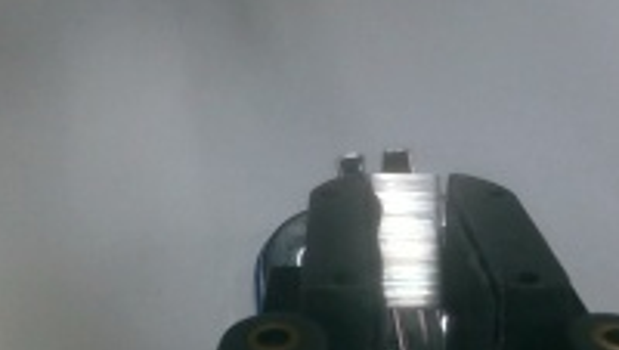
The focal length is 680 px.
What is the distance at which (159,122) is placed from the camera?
0.196 metres

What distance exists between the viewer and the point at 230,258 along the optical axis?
0.170 meters

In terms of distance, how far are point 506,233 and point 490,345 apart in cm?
1.6

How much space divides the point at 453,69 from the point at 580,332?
14.1 centimetres

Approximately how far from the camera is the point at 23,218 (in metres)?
0.182

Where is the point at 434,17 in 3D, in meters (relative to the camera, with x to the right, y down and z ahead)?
(0.040, -0.050, 0.212)

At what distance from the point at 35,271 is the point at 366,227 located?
0.116 metres

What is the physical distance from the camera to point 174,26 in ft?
0.716

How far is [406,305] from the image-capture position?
9.1cm

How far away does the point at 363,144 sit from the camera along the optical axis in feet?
0.610

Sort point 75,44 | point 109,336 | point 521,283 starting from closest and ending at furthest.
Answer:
1. point 521,283
2. point 109,336
3. point 75,44

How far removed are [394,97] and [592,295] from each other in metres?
0.077

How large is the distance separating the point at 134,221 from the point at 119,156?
0.023 m

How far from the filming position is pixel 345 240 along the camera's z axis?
0.084m

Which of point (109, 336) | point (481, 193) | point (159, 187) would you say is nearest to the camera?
point (481, 193)

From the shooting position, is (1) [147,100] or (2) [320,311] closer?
(2) [320,311]

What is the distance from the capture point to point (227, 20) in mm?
218

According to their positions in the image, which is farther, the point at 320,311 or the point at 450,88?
the point at 450,88

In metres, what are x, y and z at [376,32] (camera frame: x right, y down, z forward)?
(0.021, -0.044, 0.210)

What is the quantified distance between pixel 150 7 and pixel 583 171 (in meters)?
0.144

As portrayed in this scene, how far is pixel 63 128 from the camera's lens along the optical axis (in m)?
0.198

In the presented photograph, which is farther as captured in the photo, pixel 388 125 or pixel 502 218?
pixel 388 125

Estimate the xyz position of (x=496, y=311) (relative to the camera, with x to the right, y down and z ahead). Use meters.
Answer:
(0.021, 0.015, 0.072)
